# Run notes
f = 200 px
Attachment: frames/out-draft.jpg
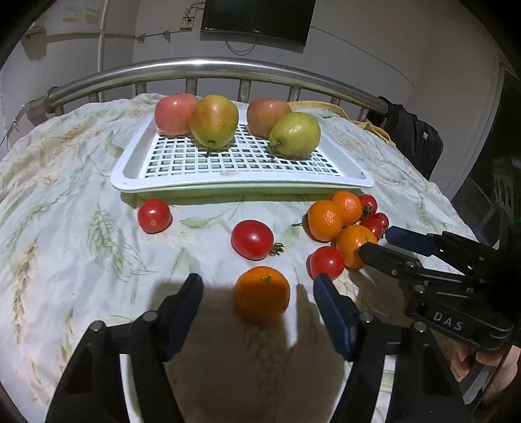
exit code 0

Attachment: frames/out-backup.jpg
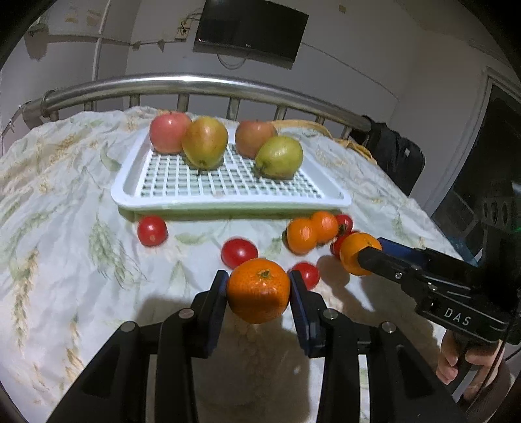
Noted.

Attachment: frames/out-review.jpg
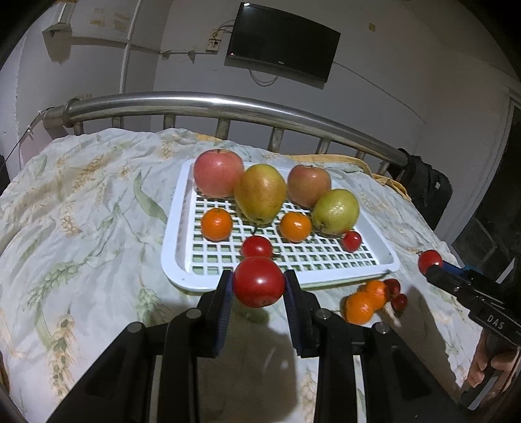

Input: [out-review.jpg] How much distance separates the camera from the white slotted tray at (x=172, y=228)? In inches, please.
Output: 7.7
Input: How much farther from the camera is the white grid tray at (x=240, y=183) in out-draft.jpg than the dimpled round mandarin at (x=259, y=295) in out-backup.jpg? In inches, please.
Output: 3.0
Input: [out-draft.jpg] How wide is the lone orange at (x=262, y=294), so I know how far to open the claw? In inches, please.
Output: 1.4
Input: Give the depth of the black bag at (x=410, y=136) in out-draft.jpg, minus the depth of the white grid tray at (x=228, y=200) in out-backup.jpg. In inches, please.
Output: 14.8
